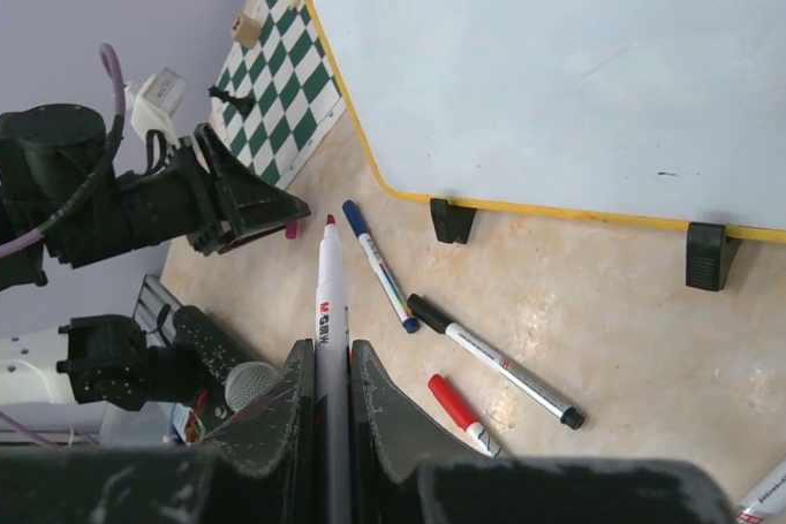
3.9 centimeters of clearance, enough for the black clip at (712, 248)?
Answer:
yes
What distance separates the yellow strip at (749, 233) from the whiteboard at (648, 108)?
Answer:
6.7 centimeters
So how far away from us is the whiteboard in this picture?
Answer:
20.5 centimeters
